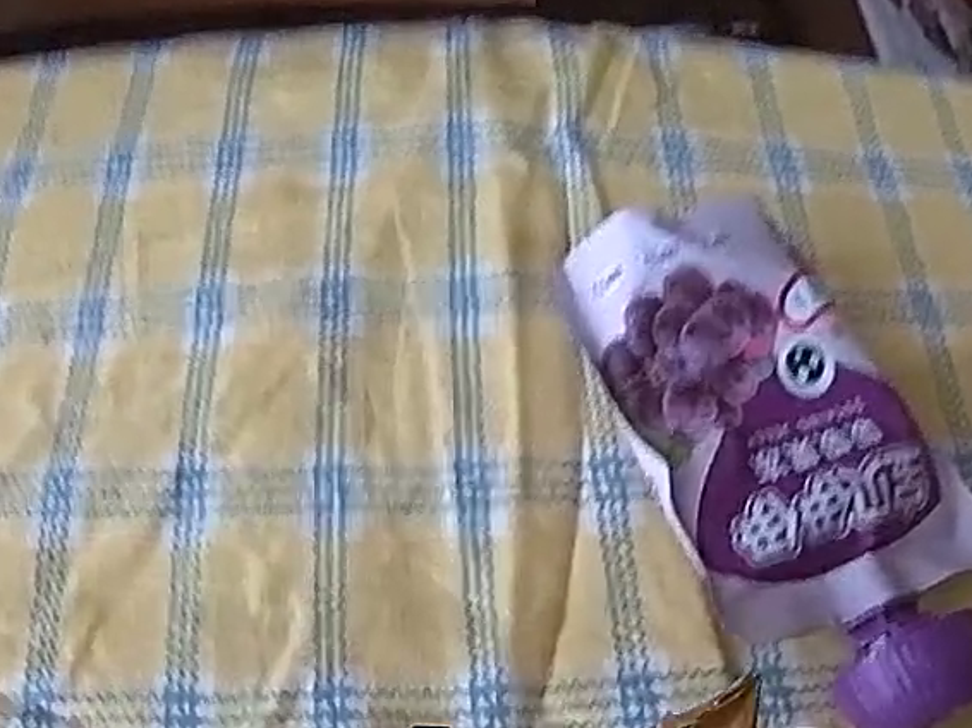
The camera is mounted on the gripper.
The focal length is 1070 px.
1. Check the length of the purple spouted pouch @ (804, 490). Tell me briefly.
Probably 0.118 m.
2. Tell me the distance from the viewpoint to the checked cloth @ (155, 435). Tell me briefly.
Around 0.209 m.
3. Give me the range from the camera to the purple spouted pouch @ (804, 490). Tell me briefly.
Around 0.202 m.
